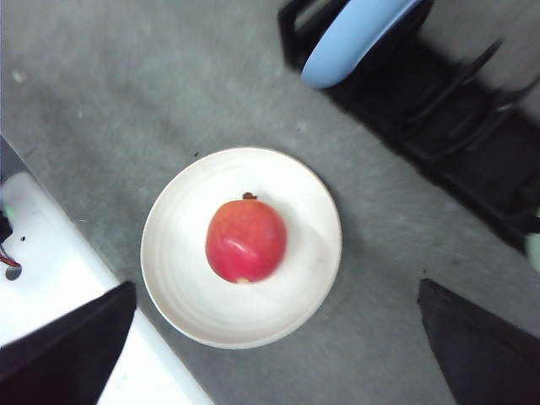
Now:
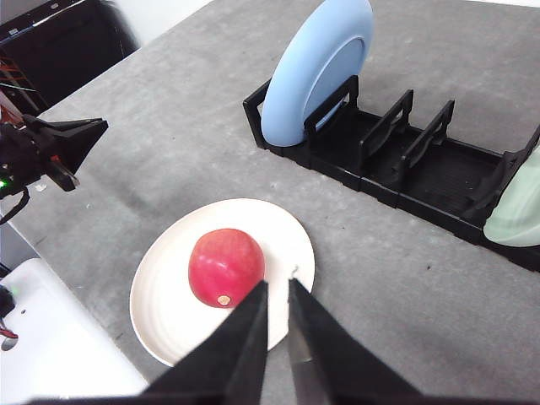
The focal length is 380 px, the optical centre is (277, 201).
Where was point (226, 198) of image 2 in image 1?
[244, 136]
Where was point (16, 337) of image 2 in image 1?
[19, 265]
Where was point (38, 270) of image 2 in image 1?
[32, 190]
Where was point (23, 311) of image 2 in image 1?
[22, 238]
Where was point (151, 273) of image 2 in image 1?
[162, 224]
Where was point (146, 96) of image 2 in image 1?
out of view
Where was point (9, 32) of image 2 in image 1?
out of view
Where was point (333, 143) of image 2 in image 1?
[379, 85]
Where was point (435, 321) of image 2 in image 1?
hidden
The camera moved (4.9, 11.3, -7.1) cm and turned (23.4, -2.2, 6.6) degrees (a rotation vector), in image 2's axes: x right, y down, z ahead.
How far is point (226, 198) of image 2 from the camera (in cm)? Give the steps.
Match in image 1: (244, 136)
Lens distortion: small
Without the rotation = (244, 136) rotated by (-23.4, 2.2, -6.6) degrees = (260, 297)
Disparity in y = 297 - 198 = 99 px
Pixels from centre = 297 - 201 = 96 px
Depth = (focal length · move down - pixels from centre · move ahead) / disparity = (380 · 11.3 - 96 · (-7.1)) / 99 = (4294 - (-681.6)) / 99 = 4975.6 / 99 = 50.3 cm
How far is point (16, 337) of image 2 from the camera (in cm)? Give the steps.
Match in image 1: (19, 265)
Lens distortion: small
Without the rotation = (19, 265) rotated by (-23.4, 2.2, -6.6) degrees = (13, 479)
Disparity in y = 479 - 337 = 142 px
Pixels from centre = 479 - 201 = 278 px
Depth = (focal length · move down - pixels from centre · move ahead) / disparity = (380 · 11.3 - 278 · (-7.1)) / 142 = (4294 - (-1973.8)) / 142 = 6267.8 / 142 = 44.1 cm
